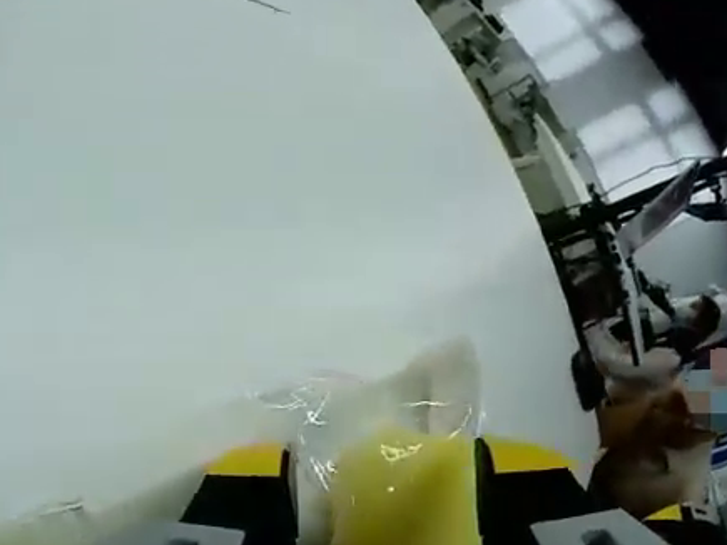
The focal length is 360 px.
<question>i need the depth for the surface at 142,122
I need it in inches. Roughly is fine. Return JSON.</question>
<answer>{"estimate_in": 5}</answer>
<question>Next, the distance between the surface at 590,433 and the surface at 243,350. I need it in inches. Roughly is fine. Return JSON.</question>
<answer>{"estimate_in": 21}</answer>
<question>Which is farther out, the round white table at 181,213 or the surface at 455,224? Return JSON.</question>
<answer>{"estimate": "surface at 455,224"}</answer>
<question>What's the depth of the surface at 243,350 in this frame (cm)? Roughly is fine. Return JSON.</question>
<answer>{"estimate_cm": 13}</answer>
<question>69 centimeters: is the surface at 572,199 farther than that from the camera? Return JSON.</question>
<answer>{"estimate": true}</answer>
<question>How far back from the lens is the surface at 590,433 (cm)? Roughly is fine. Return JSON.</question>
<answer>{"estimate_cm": 42}</answer>
